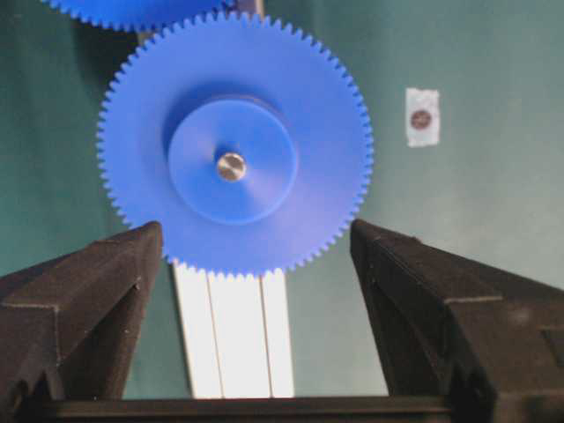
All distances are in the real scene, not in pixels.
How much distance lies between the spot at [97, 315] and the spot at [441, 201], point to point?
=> 25.1 cm.
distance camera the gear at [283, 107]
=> 21.3 cm.
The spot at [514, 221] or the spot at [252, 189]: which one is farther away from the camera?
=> The spot at [514, 221].
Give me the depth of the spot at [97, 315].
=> 12.0 cm.
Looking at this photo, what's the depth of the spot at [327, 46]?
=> 29.9 cm.
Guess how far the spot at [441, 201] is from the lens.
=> 32.8 cm.
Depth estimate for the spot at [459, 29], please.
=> 29.5 cm.
